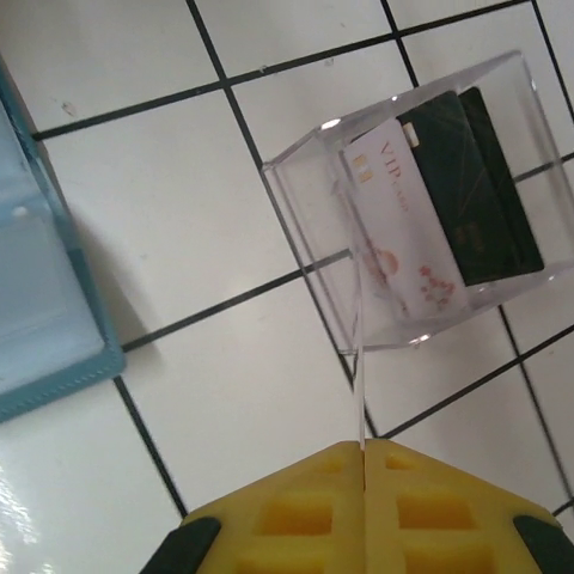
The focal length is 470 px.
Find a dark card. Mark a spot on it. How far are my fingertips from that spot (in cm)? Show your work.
Where the fingertips would meet: at (362, 466), depth: about 9.3 cm
Dark card: at (529, 257), depth: about 21.1 cm
Ahead = object depth - fingertip depth = 21.1 - 9.3 = 11.8 cm
Right of the fingertips: about 7.7 cm
Down from the fingertips: about -5.0 cm
Total distance = sqrt(ahead^2 + right^2 + down^2) = sqrt(11.8^2 + 7.7^2 + (-5.0)^2) = 15.0 cm
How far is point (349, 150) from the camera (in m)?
0.22
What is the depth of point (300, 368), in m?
0.24
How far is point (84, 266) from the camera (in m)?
0.20
